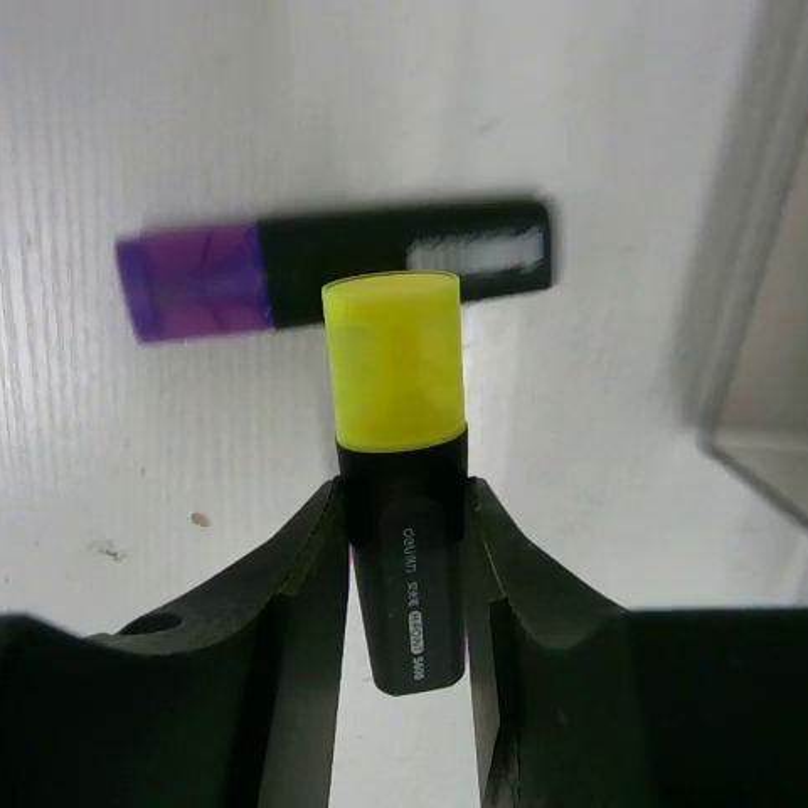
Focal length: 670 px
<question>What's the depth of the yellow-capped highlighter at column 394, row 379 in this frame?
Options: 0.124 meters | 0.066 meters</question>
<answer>0.124 meters</answer>
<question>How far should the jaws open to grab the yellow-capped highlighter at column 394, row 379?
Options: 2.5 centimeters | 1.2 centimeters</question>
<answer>2.5 centimeters</answer>
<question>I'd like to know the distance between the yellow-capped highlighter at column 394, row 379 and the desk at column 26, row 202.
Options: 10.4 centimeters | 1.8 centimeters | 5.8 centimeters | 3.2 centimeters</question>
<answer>10.4 centimeters</answer>
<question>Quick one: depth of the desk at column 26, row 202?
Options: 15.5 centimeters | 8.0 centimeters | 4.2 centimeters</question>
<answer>15.5 centimeters</answer>
